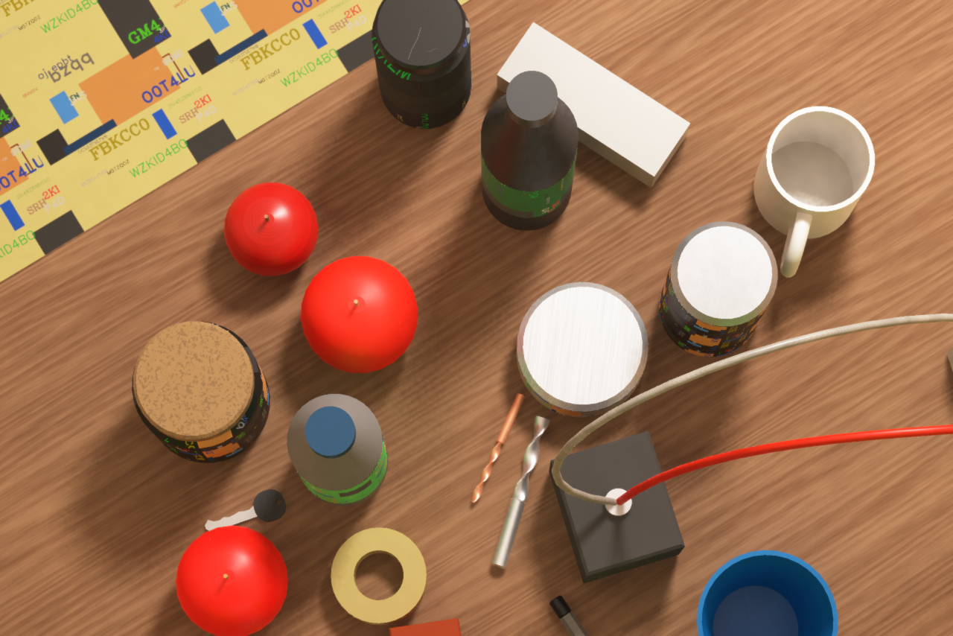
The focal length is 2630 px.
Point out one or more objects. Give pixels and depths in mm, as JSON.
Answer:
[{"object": "jar", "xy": [423, 60], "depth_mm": 1619}, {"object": "can", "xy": [717, 288], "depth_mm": 1615}]

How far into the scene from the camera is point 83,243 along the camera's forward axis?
174.7 centimetres

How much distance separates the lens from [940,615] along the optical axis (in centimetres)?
170.0

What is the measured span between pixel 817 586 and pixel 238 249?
1.401 ft

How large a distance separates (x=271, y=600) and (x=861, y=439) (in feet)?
1.34

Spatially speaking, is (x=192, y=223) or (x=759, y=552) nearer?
(x=759, y=552)

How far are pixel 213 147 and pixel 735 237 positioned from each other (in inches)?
45.95

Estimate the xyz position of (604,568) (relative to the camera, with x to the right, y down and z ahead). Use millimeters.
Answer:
(80, 157, 1646)

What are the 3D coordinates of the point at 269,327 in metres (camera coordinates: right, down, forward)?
(-0.137, 0.006, 1.736)

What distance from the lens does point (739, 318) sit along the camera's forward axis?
1.61 m

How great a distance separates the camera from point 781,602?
5.570 ft

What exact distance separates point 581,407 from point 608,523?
0.08 meters

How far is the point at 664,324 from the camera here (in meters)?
1.72

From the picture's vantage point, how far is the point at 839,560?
1707 millimetres

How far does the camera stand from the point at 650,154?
172.2cm

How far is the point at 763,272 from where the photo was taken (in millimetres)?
1616

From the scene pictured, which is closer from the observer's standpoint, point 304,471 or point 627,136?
point 304,471
